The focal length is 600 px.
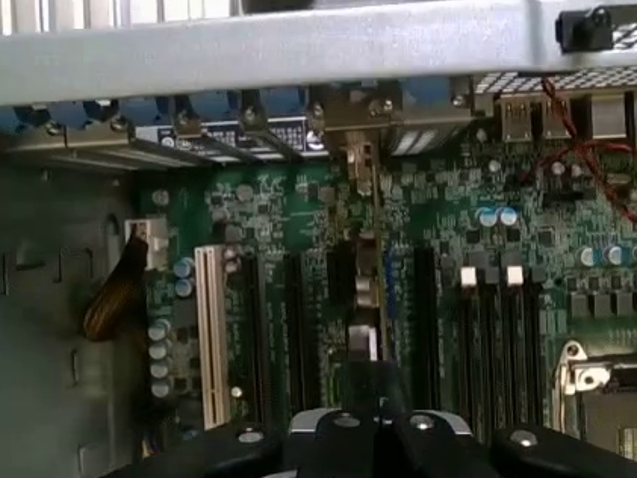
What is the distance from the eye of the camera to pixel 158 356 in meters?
0.290

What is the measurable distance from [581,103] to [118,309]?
0.688 feet

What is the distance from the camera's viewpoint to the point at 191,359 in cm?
29.3

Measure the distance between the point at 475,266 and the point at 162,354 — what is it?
15.5 cm

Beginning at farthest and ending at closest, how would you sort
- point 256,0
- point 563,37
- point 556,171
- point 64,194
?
point 256,0
point 556,171
point 64,194
point 563,37

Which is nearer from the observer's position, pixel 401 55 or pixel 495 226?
pixel 401 55

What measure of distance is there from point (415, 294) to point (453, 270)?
0.021 metres

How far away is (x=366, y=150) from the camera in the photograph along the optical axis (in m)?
0.225

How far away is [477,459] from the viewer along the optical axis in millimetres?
98

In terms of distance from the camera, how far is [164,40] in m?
0.134

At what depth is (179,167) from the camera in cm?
29.0

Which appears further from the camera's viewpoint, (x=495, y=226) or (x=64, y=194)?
(x=495, y=226)

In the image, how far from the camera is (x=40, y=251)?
21.6cm

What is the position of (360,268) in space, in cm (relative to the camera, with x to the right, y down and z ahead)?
(1.6, 1.1, 23.0)

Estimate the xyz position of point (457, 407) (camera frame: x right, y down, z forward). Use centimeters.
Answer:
(6.6, 8.0, 28.4)

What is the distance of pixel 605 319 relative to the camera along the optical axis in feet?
0.910

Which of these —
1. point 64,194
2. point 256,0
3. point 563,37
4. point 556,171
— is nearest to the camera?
point 563,37

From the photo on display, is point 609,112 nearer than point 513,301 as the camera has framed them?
Yes

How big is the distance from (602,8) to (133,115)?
0.409ft

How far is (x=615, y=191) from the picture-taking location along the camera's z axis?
275mm

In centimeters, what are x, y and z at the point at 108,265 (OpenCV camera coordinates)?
(-9.7, 1.2, 27.5)

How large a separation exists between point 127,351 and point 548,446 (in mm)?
227

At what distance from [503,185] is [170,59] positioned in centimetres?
18.9
